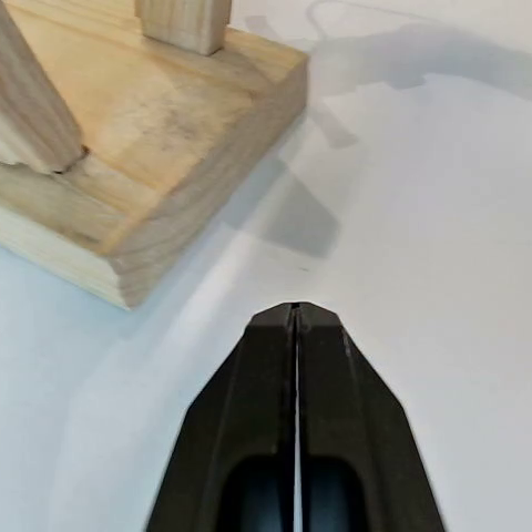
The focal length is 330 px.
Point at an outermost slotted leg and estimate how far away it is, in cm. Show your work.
Pixel: (192, 24)
Opposite edges: (143, 27), (225, 27)
Apparent span = 225 − 143 = 82 px
True span ≈ 4.2 cm
Distance = focal length × true span / apparent span = 330 × 4.2 / 82 = 16.9 cm
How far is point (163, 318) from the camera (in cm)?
13.4
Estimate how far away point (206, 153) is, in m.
0.139
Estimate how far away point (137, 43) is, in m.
0.171
